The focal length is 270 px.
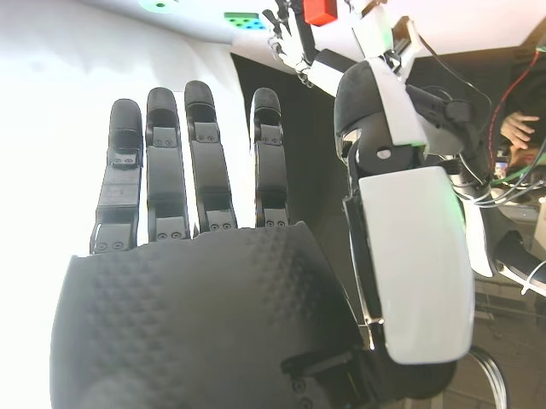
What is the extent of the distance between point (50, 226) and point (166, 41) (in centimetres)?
37.4

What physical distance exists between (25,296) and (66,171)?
0.18m

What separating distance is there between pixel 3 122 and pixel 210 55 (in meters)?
0.38

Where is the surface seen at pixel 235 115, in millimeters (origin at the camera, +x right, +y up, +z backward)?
(-82, 224, -582)

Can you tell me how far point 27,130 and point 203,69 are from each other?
32.2 centimetres

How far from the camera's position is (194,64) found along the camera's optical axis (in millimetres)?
517

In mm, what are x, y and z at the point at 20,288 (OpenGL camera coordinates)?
(-344, -94, -349)

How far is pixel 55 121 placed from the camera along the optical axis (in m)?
0.36

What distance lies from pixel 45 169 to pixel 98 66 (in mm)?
174

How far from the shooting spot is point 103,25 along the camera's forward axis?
0.41 m

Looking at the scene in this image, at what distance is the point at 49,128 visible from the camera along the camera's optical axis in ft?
1.17

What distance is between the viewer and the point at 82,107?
1.241 feet

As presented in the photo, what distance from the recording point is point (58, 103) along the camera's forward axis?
360 mm

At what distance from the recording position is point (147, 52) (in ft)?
1.47

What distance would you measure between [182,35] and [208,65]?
7.1 cm

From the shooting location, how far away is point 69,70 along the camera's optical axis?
0.37m

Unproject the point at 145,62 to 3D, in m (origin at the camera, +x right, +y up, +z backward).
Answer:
(-0.216, 0.264, -0.443)

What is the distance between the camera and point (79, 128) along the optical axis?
37.8 centimetres
